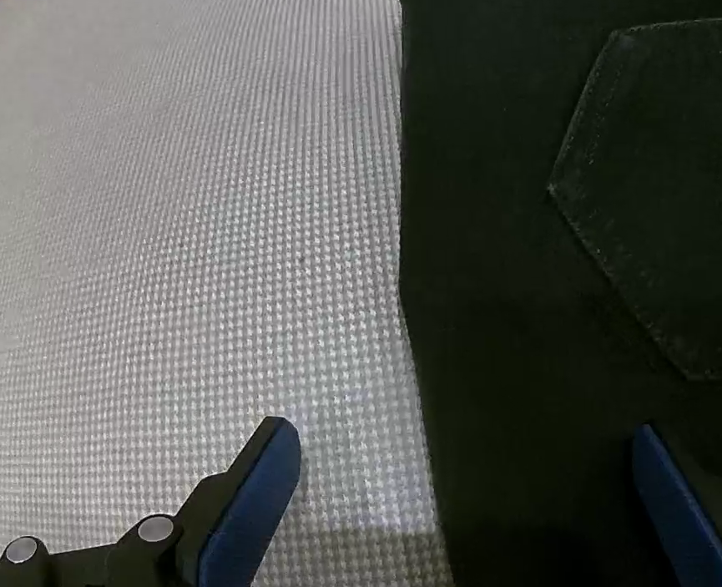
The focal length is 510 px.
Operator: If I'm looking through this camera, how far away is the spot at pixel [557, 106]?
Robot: about 13.3 centimeters
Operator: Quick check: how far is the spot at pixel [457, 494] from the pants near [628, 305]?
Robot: about 6.4 centimeters
